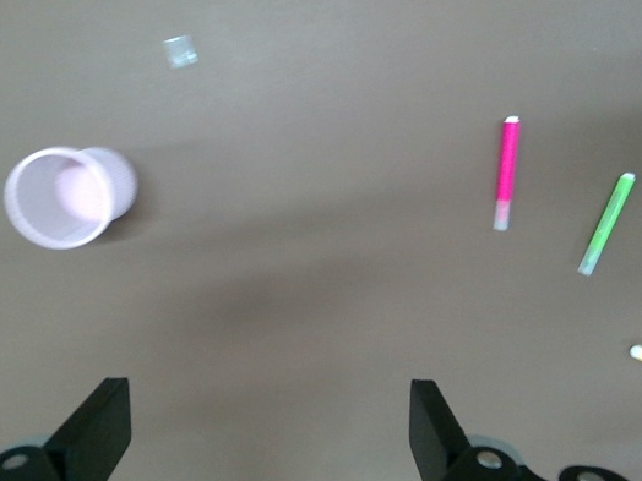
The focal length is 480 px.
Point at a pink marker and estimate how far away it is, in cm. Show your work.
Position in the image: (507, 171)
Endpoints: (500, 230), (512, 116)
Apparent size = sqrt((512 - 500)^2 + (230 - 116)^2) = 115 px
Actual size ≈ 13.5 cm
Distance = focal length * actual size / apparent size = 480 * 13.5 / 115 = 56.3 cm
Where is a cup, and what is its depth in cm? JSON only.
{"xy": [65, 196], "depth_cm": 50.9}
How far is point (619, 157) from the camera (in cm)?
56.4
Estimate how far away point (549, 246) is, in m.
0.58
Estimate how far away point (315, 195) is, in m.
0.54
